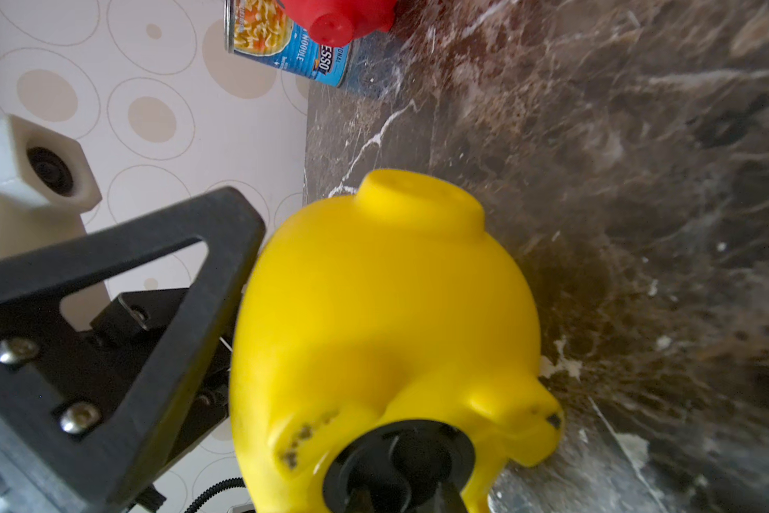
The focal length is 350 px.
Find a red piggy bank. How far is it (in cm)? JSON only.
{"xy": [338, 17], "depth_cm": 20.7}
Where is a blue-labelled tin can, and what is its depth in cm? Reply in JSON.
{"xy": [262, 35], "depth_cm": 31.9}
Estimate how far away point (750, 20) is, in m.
0.08
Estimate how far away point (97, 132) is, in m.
0.48
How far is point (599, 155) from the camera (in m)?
0.11
